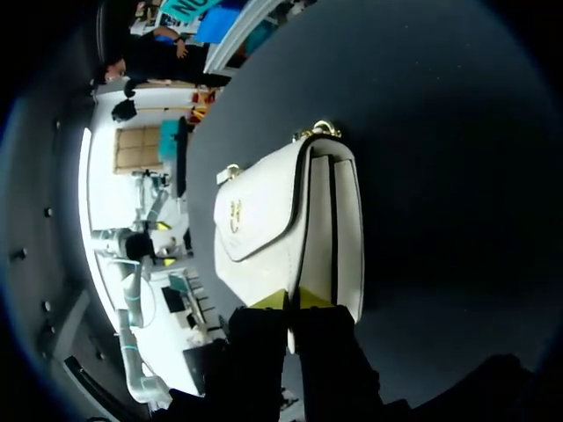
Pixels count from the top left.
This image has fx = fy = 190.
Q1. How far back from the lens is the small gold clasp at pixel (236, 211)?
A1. Approx. 155 millimetres.

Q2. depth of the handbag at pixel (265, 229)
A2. Approx. 118 millimetres.

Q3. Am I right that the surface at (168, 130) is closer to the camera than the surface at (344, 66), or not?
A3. No.

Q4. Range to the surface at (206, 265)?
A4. Approx. 598 millimetres.

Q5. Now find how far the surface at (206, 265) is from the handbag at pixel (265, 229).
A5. Approx. 581 millimetres.

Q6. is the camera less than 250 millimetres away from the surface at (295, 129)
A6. Yes.

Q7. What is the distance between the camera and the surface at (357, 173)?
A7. Approx. 135 millimetres.

